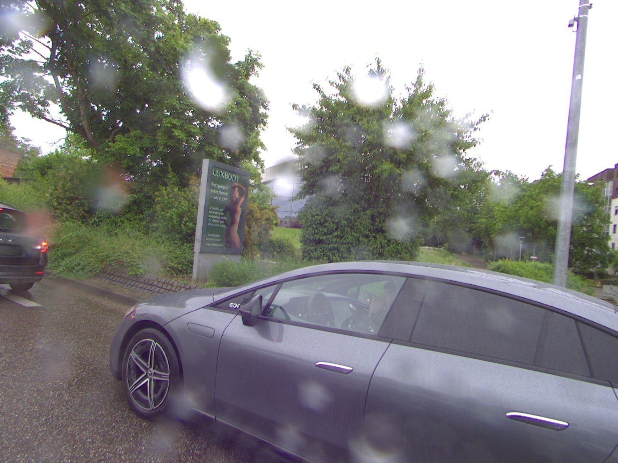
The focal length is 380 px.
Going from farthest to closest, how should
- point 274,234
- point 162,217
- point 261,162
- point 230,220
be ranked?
point 261,162
point 274,234
point 162,217
point 230,220

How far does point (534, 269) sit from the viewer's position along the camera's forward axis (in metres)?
28.2

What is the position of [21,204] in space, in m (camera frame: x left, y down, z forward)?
(12.87, -1.18, 16.85)

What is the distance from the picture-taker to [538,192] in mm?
39172

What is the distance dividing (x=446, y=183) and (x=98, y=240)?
27.0 ft

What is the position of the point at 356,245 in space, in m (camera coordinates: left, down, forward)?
(-0.90, 0.25, 7.24)

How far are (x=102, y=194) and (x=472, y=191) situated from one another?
976 cm

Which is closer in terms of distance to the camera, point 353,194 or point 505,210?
point 353,194

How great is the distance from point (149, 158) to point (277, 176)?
165 feet

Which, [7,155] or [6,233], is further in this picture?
[7,155]

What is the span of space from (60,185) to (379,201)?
938 cm

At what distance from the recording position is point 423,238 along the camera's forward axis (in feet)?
26.9

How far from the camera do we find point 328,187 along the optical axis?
7.78m

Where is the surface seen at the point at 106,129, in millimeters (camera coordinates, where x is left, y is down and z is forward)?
(6844, -3311, 12818)

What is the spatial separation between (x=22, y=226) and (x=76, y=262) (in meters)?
3.25

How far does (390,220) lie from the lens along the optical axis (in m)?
7.52

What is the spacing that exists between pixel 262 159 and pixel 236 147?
13180mm

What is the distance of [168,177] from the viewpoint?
1093 centimetres

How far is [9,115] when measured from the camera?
1352cm

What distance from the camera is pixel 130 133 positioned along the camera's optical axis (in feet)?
36.5

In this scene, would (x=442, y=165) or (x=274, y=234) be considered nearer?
(x=442, y=165)

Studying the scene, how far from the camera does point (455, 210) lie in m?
7.78

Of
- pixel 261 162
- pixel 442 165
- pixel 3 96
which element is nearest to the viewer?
pixel 442 165
